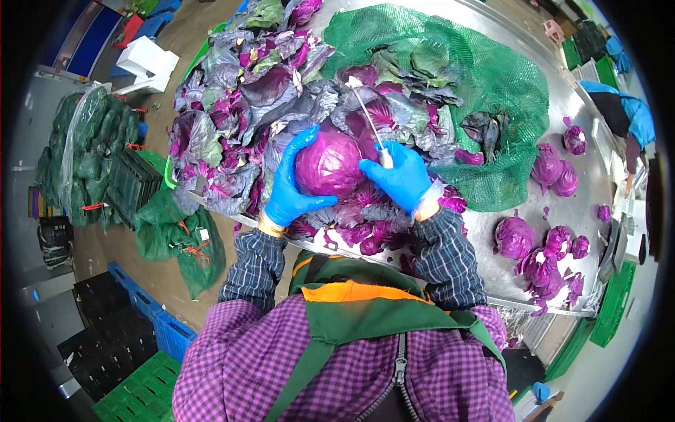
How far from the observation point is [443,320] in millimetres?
198

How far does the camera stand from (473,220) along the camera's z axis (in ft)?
1.65

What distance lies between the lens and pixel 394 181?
0.901 feet

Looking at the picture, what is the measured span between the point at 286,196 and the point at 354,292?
0.17m

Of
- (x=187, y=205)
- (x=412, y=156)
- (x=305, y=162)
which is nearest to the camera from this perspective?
(x=412, y=156)

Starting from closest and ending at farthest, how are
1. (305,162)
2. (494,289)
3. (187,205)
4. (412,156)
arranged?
(412,156), (305,162), (494,289), (187,205)

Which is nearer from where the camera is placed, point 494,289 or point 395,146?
point 395,146

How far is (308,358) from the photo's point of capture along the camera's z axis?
0.15 metres

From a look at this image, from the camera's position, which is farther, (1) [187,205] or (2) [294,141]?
(1) [187,205]

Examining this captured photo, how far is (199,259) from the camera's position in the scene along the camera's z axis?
1.20m

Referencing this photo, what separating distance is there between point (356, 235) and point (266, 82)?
449mm

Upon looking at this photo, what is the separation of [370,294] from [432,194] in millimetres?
146

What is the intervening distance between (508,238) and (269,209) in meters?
0.55

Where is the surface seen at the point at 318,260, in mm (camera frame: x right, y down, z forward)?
(-36, 114, 461)

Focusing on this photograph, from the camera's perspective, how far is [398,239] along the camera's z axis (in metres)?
0.48

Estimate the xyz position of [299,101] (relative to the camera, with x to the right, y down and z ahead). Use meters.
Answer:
(-0.089, -0.268, 0.490)

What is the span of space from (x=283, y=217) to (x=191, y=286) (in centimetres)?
130.0

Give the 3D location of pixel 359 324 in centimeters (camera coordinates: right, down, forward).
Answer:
(2.6, 12.0, 19.8)

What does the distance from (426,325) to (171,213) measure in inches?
56.04

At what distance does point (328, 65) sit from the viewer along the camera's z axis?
1.547 feet

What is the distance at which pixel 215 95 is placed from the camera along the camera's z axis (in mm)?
489

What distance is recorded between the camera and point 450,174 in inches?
17.69
